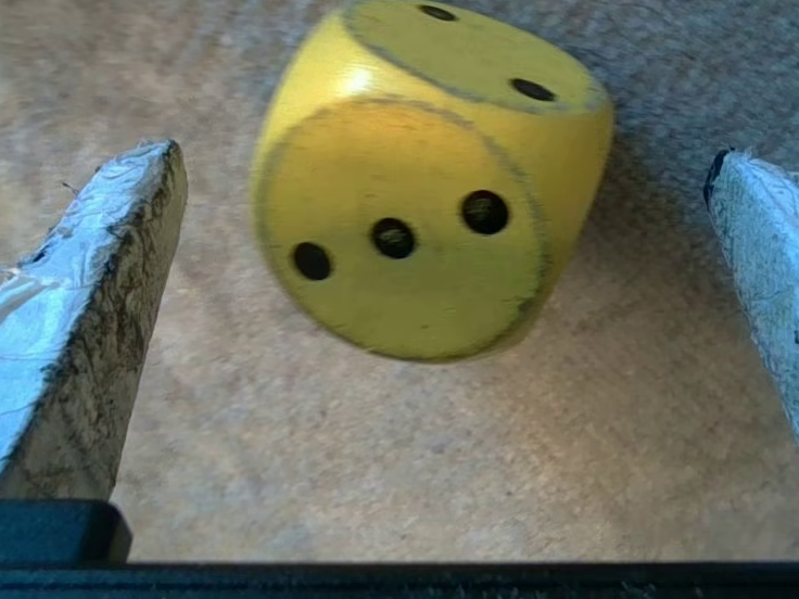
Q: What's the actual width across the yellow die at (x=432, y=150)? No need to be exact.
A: 2 inches
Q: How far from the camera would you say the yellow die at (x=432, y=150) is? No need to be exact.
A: 4 inches
